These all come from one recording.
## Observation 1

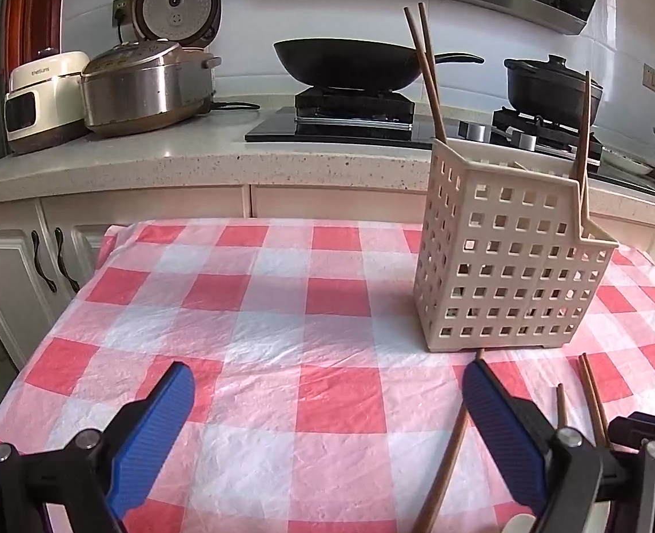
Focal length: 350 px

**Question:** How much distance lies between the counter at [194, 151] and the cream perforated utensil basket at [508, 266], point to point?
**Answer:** 391 millimetres

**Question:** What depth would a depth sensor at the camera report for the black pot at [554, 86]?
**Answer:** 538 millimetres

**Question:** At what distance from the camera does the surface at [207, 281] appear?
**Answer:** 337 millimetres

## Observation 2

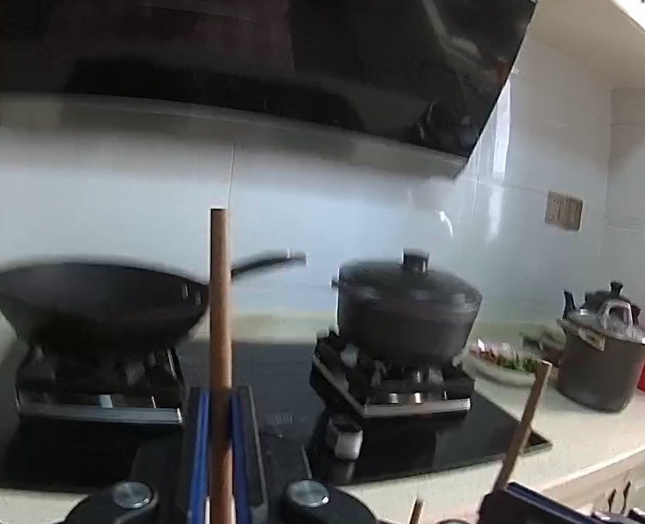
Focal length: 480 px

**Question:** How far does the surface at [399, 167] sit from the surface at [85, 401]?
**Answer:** 776 millimetres

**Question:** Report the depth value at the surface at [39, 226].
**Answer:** 774 millimetres

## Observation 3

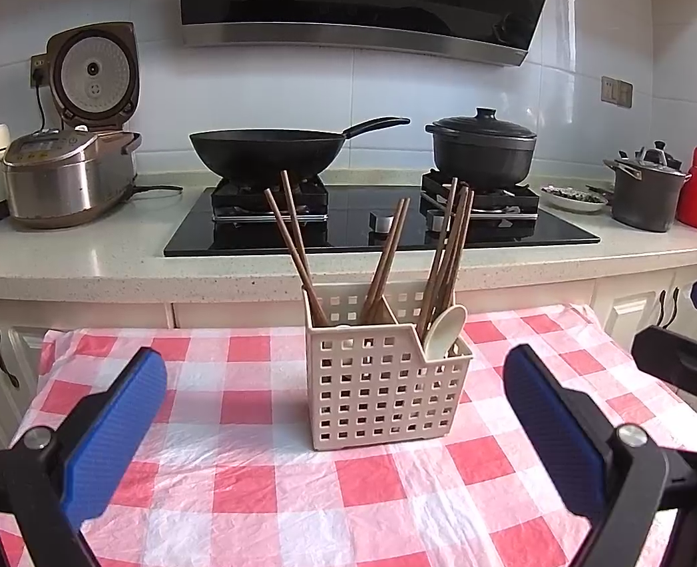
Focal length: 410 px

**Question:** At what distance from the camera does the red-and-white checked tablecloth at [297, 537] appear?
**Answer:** 292 millimetres

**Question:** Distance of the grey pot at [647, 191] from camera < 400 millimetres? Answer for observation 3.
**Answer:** Nope

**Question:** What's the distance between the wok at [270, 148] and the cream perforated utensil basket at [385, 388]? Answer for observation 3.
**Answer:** 465 millimetres

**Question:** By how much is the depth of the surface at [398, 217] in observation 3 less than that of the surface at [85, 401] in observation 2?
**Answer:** 117 millimetres

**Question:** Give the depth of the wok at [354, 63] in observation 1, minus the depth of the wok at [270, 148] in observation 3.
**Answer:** -126 millimetres

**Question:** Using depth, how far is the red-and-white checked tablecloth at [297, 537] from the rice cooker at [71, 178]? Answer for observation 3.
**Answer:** 714 millimetres

